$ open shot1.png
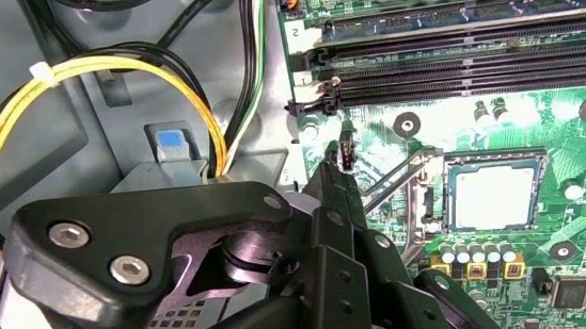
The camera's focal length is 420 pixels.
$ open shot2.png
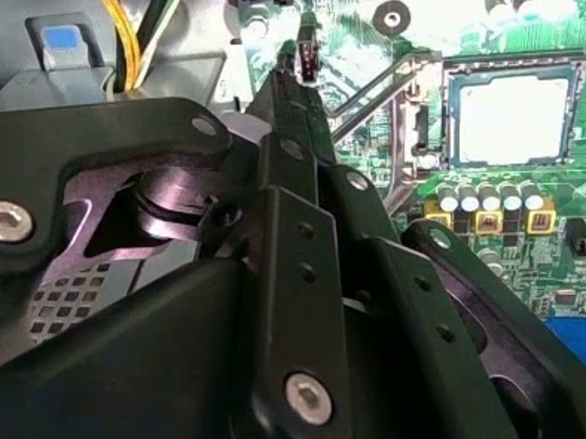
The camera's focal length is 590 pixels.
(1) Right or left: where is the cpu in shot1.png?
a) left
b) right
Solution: b
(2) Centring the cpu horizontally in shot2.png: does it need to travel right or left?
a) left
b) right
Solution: a
